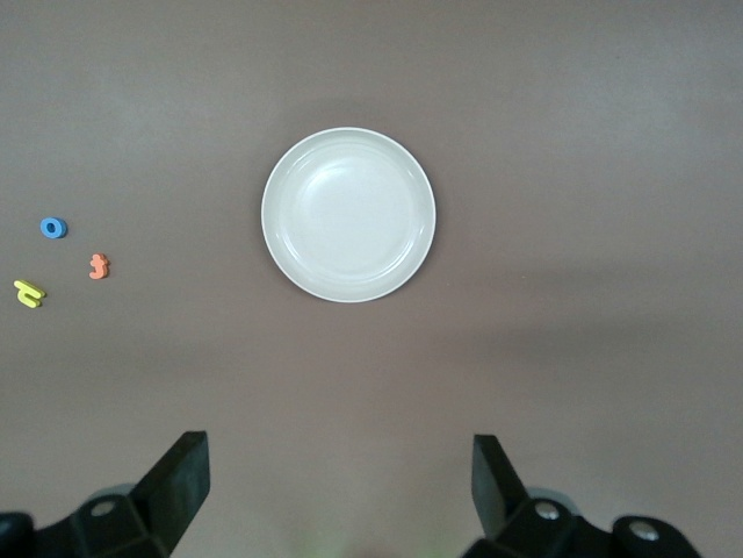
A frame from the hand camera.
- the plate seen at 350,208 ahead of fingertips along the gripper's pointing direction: 0.379 metres
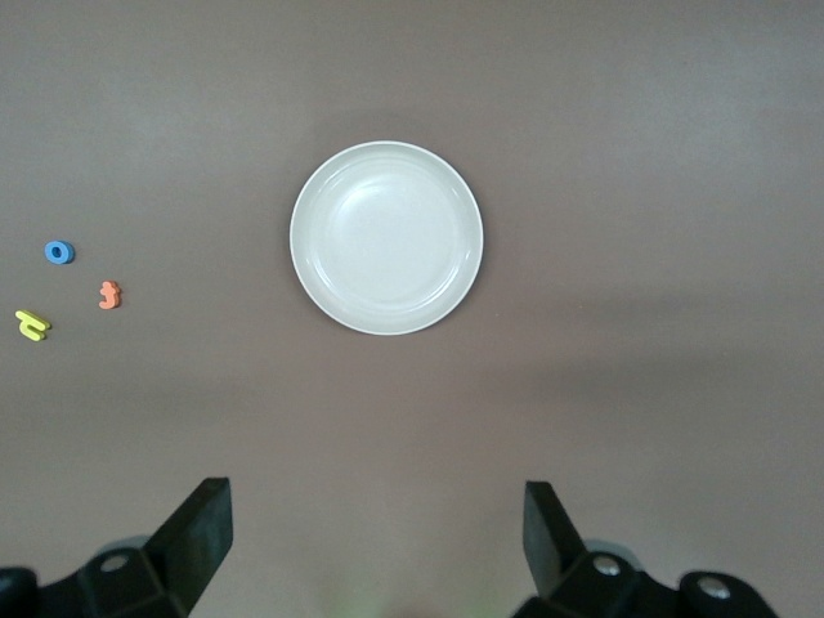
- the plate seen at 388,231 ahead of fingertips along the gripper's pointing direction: 0.379 metres
